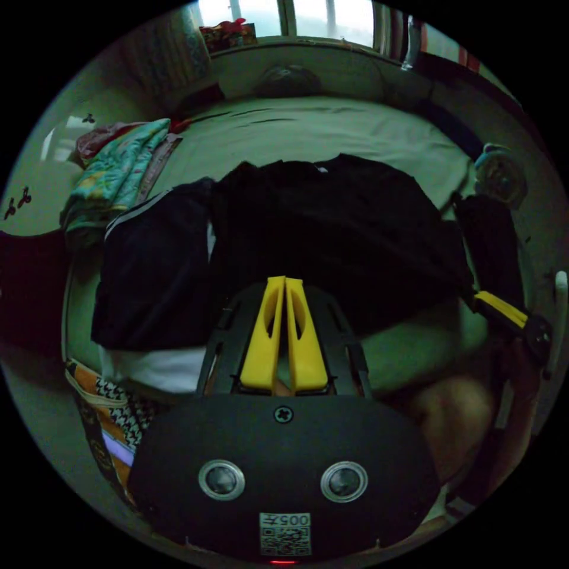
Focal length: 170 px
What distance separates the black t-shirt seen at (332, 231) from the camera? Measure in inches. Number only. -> 10.5
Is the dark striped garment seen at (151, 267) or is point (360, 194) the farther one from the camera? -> point (360, 194)
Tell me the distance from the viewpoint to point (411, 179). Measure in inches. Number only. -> 11.6
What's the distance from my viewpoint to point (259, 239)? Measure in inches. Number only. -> 10.5
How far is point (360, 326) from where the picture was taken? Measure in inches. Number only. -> 9.1
